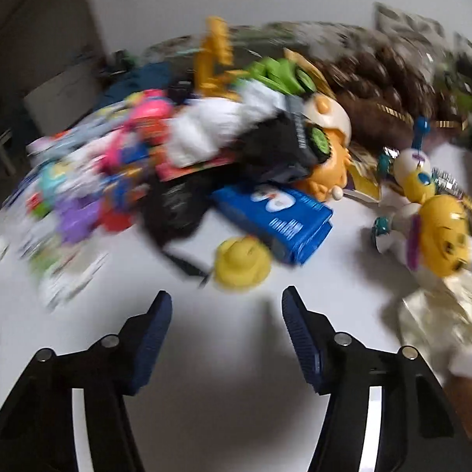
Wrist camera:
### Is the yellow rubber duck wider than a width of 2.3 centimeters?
Yes.

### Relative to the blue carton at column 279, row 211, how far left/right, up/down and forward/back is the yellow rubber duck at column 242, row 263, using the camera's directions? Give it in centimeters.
2.5 left, 3.3 down, 0.9 back

